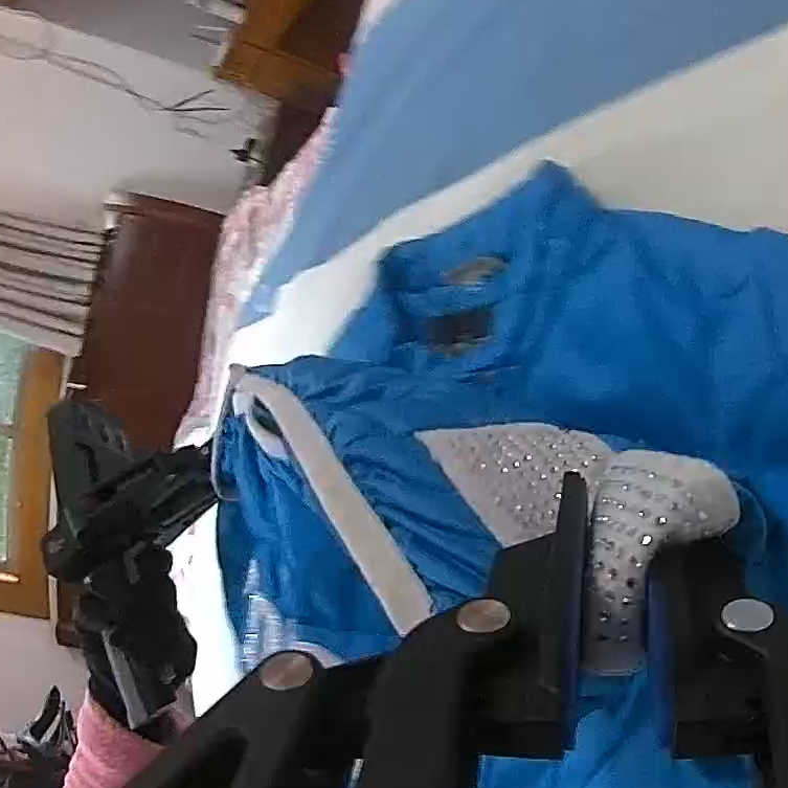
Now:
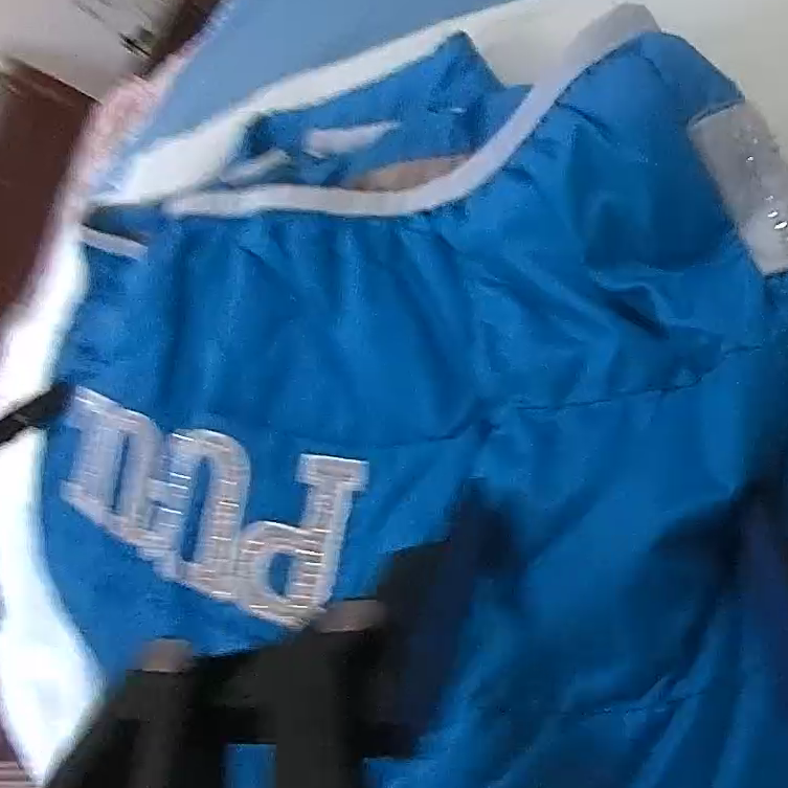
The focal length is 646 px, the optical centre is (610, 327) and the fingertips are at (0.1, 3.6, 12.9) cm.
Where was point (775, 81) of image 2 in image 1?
out of view
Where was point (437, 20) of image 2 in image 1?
[527, 141]
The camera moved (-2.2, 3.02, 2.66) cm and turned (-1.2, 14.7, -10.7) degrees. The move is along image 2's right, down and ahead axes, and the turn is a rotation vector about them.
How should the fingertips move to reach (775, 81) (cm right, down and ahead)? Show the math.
In image 1: out of view, so can't triangulate
Estimated depth ≈ 19.2 cm
Right of the camera ≈ 5.3 cm
Down from the camera ≈ -7.9 cm
Offset = (right, down, depth) - fingertips = (5.3, -7.9, 19.2) - (0.1, 3.6, 12.9) = (5.2, -11.5, 6.3) cm
Would closing now pinch that exact spot? no
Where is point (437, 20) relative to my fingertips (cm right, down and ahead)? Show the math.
In image 1: (527, 141)
Lens distortion: too large to triangulate
Estimated depth ≈ 28.4 cm
Right of the camera ≈ -8.5 cm
Down from the camera ≈ -15.1 cm
Offset = (right, down, depth) - fingertips = (-8.5, -15.1, 28.4) - (0.1, 3.6, 12.9) = (-8.6, -18.7, 15.5) cm
Would closing now pinch that exact spot? no
